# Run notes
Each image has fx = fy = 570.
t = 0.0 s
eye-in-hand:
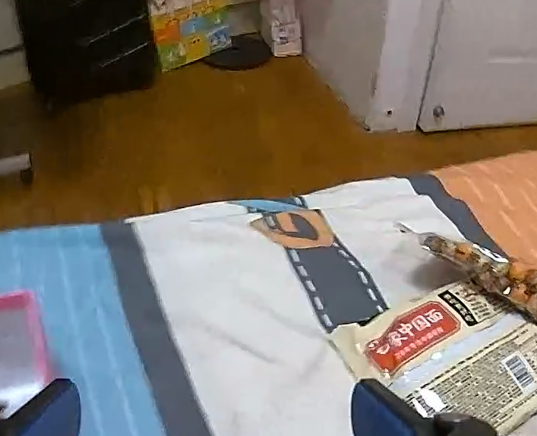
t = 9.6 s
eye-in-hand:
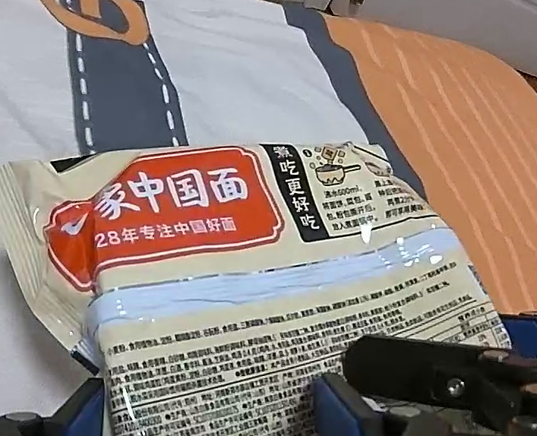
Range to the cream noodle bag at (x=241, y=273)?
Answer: 16.1 centimetres
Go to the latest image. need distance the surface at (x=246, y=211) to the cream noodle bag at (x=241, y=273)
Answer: 2.1 centimetres
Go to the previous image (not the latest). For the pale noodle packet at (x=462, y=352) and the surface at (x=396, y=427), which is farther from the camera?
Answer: the pale noodle packet at (x=462, y=352)
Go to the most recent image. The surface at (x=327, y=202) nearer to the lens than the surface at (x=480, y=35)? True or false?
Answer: true
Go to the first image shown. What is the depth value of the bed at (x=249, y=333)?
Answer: 45.6 centimetres
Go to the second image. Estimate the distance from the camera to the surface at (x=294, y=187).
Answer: 18.4 centimetres
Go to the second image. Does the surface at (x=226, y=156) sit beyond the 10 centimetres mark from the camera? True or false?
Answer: true
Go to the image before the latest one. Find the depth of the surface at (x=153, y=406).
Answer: 40.2 centimetres
